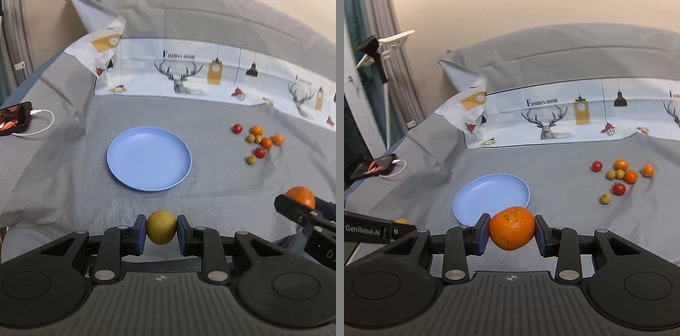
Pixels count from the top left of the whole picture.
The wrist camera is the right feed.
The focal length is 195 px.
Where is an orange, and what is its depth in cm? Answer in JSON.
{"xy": [512, 227], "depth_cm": 11.7}
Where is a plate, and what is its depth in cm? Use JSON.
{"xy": [472, 191], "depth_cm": 53.4}
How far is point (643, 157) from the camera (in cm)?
50.2
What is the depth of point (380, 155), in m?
1.053
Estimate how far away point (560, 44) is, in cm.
61.1
